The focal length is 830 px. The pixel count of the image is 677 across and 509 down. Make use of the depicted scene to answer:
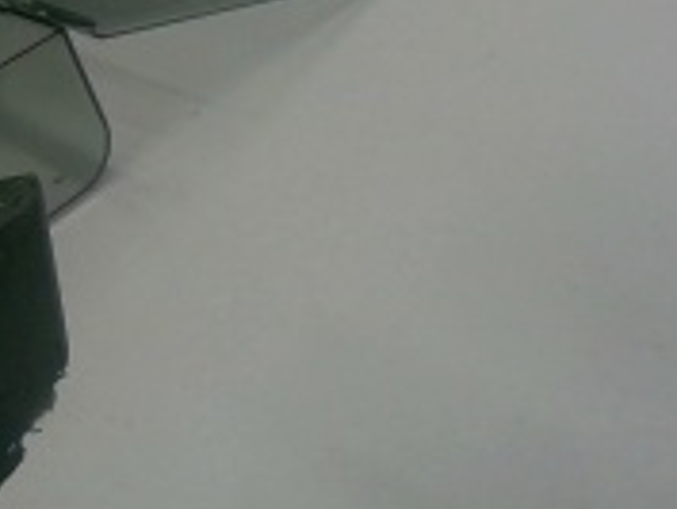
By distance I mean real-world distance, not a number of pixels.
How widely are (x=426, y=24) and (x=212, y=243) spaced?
0.360ft

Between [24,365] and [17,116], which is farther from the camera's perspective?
[17,116]

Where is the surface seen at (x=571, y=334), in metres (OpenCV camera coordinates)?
(0.047, 0.016, 0.166)

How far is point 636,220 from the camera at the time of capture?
0.609 ft

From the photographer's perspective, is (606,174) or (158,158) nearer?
(606,174)

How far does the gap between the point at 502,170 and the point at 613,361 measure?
6.5 cm

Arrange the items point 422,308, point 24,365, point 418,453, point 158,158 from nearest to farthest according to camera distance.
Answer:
point 24,365, point 418,453, point 422,308, point 158,158

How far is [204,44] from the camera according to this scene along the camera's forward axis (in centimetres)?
28.5

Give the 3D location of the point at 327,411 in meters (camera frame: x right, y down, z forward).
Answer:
(-0.002, 0.031, 0.166)

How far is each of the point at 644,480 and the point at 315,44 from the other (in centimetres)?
17.9

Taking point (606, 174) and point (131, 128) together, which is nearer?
point (606, 174)

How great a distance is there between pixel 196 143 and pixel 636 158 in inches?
4.82

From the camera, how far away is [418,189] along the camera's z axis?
20.8cm

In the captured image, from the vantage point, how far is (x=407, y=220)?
0.20 metres

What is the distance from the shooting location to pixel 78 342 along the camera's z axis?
0.19 m

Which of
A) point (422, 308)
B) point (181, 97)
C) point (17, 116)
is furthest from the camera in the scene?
point (181, 97)

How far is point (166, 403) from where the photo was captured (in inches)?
6.92

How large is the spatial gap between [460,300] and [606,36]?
4.40 inches

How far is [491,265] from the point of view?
185mm

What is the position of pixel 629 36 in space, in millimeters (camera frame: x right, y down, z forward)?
(87, -65, 239)

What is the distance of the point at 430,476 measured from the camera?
151mm

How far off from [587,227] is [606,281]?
1.7cm

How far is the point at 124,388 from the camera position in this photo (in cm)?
18.2
